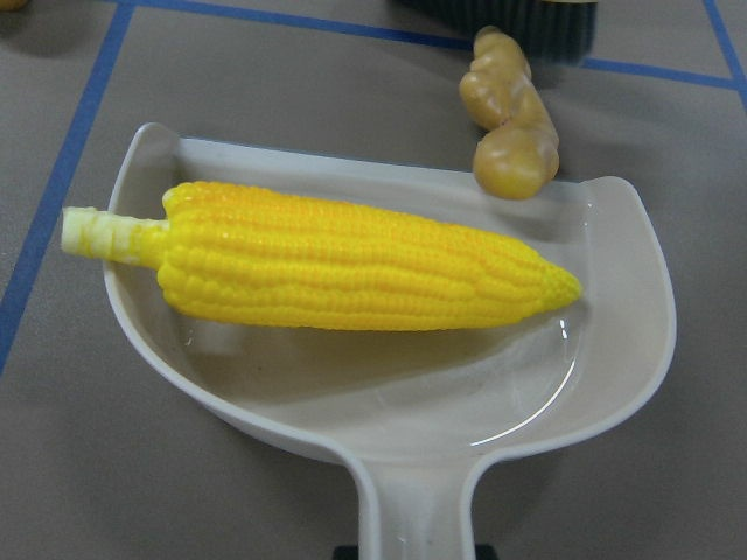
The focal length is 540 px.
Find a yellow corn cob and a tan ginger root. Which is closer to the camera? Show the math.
Yellow corn cob: pixel (250, 256), depth ≈ 18.3 cm
Tan ginger root: pixel (517, 160), depth ≈ 26.6 cm
Comparison: 18.3 < 26.6
Closer to the camera: yellow corn cob
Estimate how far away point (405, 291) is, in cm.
19.8
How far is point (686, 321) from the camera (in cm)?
27.0
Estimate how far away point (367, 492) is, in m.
0.14
